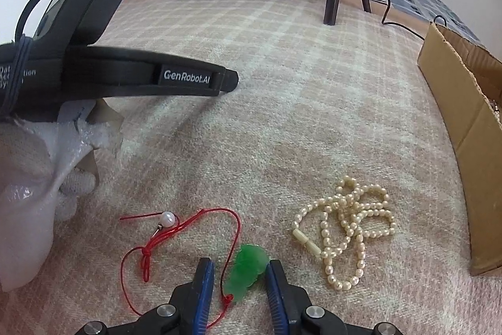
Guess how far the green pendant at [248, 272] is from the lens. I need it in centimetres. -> In camera coordinates, the green pendant at [248, 272] has a depth of 11.5 centimetres.
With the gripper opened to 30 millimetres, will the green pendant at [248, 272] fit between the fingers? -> Yes
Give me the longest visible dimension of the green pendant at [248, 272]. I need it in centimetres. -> The estimate for the length of the green pendant at [248, 272] is 2.8 centimetres.
